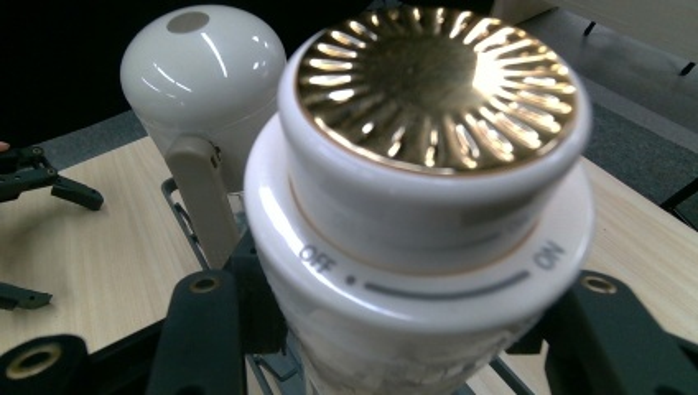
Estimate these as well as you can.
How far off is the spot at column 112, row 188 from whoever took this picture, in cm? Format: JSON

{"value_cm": 36.2}

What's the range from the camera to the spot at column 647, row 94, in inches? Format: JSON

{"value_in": 51.4}

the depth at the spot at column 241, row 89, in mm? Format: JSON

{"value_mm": 119}

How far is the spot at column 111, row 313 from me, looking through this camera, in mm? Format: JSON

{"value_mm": 281}

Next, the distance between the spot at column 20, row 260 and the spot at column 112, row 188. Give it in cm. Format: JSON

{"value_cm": 9.5}

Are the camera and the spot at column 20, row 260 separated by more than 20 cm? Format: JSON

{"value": true}

